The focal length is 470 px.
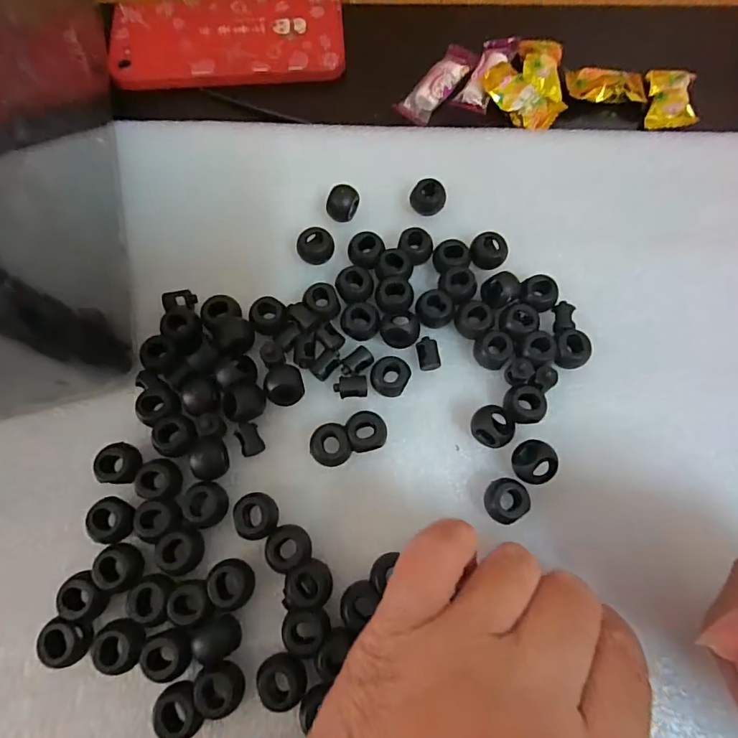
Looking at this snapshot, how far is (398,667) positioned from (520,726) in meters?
0.033

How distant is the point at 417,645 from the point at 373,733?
0.077 ft

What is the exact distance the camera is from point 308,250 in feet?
0.748

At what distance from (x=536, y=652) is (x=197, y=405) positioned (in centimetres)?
15.0

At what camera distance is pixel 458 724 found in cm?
11.9

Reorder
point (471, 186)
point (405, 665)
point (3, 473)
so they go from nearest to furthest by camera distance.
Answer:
point (405, 665), point (3, 473), point (471, 186)

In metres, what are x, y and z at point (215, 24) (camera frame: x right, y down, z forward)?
(-0.094, -0.212, 0.290)

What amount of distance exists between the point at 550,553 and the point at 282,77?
29.0cm

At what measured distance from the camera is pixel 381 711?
0.415 ft

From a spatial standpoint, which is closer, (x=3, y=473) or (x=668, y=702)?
(x=668, y=702)

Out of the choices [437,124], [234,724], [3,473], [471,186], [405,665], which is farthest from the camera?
[437,124]

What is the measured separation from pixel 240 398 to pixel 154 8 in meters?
0.269

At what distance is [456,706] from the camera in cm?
12.1

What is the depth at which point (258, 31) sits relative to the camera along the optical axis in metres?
0.288

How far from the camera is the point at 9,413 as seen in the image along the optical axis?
209 mm

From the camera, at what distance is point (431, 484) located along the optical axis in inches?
7.91

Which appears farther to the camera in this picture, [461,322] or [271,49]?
[271,49]

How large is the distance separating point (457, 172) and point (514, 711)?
23.2cm

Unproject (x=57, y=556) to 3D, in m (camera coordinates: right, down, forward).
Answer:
(-0.125, 0.075, 0.190)

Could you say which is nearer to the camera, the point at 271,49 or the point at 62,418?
the point at 62,418

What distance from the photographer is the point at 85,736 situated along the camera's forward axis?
172 mm

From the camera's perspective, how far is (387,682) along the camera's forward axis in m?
0.130

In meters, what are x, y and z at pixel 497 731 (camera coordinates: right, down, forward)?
(0.032, 0.090, 0.117)
